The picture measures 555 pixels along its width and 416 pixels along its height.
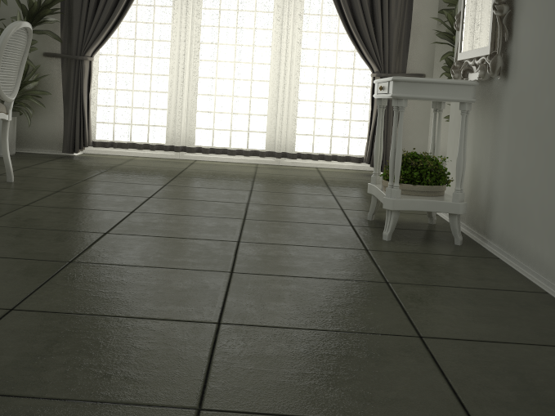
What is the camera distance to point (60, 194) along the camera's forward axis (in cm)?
437

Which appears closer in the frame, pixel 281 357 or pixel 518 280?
pixel 281 357

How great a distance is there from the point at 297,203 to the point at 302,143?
2291 millimetres

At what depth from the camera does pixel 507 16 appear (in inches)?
132

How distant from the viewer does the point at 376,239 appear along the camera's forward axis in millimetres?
3618

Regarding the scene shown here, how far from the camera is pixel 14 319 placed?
2.05 m

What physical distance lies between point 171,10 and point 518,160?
14.3 ft

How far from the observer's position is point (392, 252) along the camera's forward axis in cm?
333

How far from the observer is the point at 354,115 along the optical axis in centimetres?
685

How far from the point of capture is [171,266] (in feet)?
9.15

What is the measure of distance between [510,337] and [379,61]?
4599 millimetres

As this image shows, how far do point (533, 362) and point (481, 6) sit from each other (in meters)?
2.22

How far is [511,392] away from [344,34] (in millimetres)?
5290

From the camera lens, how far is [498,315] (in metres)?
2.43

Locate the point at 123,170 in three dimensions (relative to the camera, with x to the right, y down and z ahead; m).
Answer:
(-1.26, -0.31, 5.89)

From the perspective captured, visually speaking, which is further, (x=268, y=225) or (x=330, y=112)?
(x=330, y=112)

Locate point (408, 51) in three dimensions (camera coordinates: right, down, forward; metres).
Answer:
(1.20, -1.44, 6.59)

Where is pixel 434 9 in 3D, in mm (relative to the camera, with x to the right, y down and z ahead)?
(1479, -1869, 6723)

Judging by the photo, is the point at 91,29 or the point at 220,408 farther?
the point at 91,29

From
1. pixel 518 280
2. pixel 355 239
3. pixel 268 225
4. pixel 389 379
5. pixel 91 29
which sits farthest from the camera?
pixel 91 29

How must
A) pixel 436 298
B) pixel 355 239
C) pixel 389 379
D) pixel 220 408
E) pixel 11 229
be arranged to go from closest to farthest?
pixel 220 408 < pixel 389 379 < pixel 436 298 < pixel 11 229 < pixel 355 239

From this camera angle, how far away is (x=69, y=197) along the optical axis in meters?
4.30

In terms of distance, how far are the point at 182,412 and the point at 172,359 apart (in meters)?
0.30
